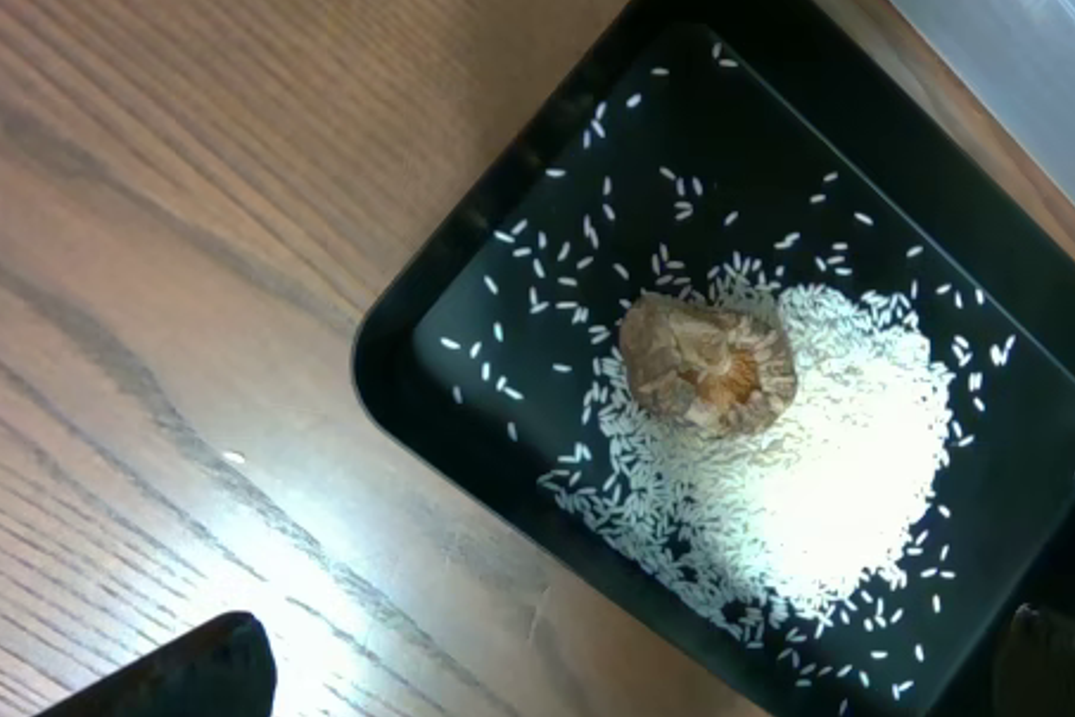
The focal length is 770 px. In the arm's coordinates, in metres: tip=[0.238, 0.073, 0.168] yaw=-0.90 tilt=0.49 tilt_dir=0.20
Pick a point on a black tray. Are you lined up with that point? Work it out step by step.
Black tray: pixel (770, 110)
Spot straight below the gripper: (511, 462)
Error right in the picture ≈ 0.093 m
Error up in the picture ≈ 0.128 m
Picture right, in the arm's axes = (cos(yaw), sin(yaw)) = (cos(-0.90), sin(-0.90)) = (0.622, -0.783)
Picture up, in the arm's axes = (-sin(yaw), cos(yaw)) = (0.783, 0.622)
Move = error right × picture right + error up × picture up = 0.093 × (0.622, -0.783) + 0.128 × (0.783, 0.622) = (0.158, 0.007) m
Target = tip + move = (0.238, 0.073) + (0.158, 0.007) = (0.396, 0.080) m
Length of the move = √(0.158² + 0.007²) = 0.158 m
Lined up (within 0.02 m)? 0.158 ≥ 0.02, so no
